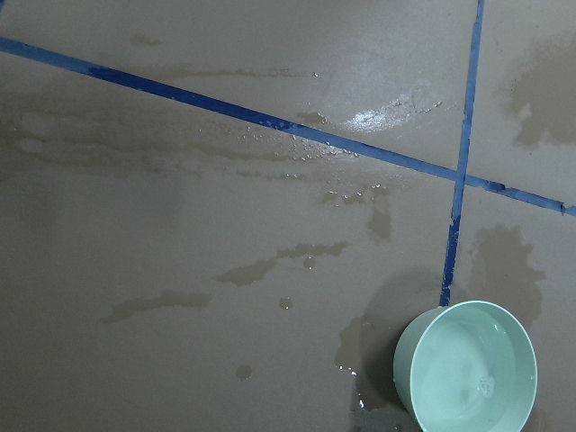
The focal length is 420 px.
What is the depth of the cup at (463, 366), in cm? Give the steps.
Real size ≈ 12.0 cm
Edge pixels: (393, 366), (535, 366)
Size in the image = 535 − 393 = 142 px
Distance = focal length × real size / size in the image = 420 × 12.0 / 142 = 35.5 cm
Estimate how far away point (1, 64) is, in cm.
28.9
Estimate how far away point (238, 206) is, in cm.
32.8
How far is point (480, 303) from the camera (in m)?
0.333
